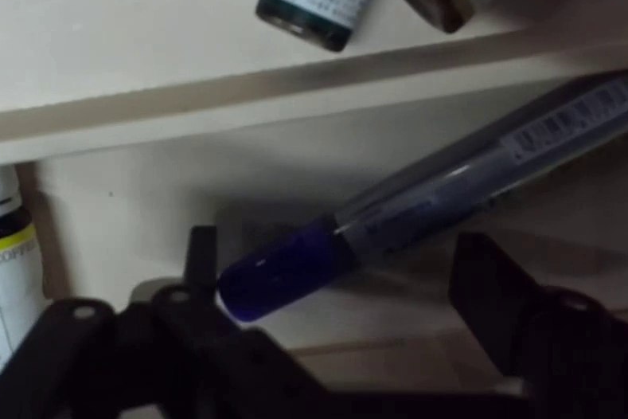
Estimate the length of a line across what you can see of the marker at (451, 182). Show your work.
Actual size ≈ 1.9 cm
Edge pixels: (436, 152), (469, 218)
Apparent size = sqrt((469 - 436)^2 + (218 - 152)^2) = 74 px
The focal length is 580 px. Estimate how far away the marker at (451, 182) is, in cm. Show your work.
Distance from the camera = focal length * actual size / apparent size = 580 * 1.9 / 74 = 14.9 cm
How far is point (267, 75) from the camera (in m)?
0.151
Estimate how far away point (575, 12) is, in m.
0.148
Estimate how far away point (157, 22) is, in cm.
15.2
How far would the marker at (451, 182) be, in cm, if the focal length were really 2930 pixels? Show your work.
Distance from the camera = focal length * actual size / apparent size = 2930 * 1.9 / 74 = 75.2 cm
